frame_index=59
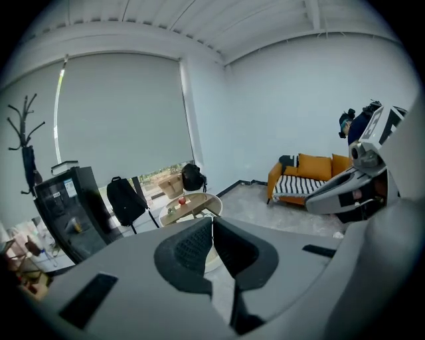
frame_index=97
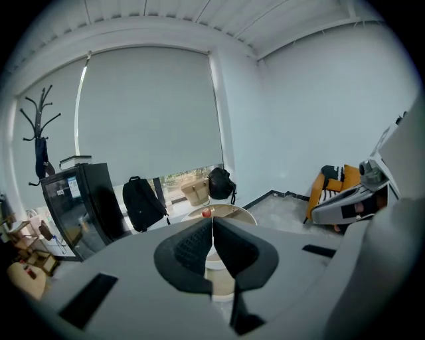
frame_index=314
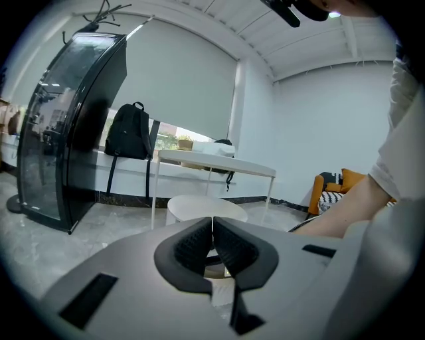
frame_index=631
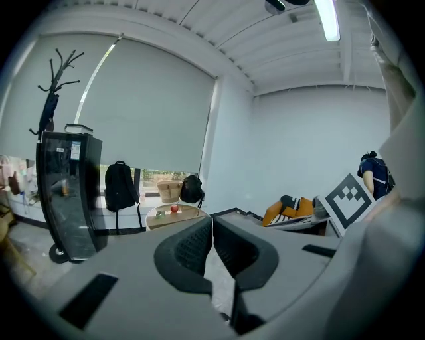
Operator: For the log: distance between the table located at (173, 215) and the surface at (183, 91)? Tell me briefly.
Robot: Roughly 67 inches in a straight line.
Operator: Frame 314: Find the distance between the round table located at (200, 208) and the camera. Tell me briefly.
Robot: That's 21 inches.
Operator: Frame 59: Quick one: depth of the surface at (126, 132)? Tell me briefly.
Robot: It's roughly 38 inches from the lens.
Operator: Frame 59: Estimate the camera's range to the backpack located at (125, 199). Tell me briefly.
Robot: Around 34 inches.
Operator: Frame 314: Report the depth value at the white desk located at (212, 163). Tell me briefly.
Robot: Estimated at 10 inches.
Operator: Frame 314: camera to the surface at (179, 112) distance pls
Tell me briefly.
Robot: It's roughly 40 inches from the lens.
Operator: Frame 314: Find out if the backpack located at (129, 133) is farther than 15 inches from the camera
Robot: yes
